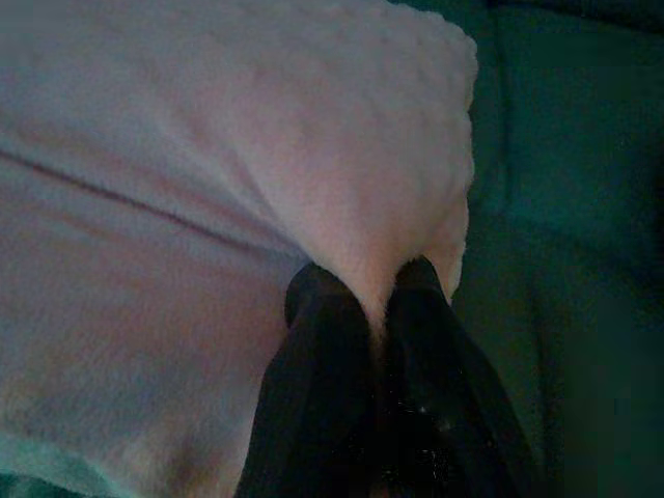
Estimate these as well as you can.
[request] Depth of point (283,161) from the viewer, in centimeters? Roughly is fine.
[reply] about 9cm
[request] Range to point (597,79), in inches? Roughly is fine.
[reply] about 13in
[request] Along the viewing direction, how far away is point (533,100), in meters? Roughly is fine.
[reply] about 0.30m
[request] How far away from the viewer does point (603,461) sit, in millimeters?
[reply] about 165mm
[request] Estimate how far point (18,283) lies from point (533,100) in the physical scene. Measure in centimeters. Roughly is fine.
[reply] about 32cm
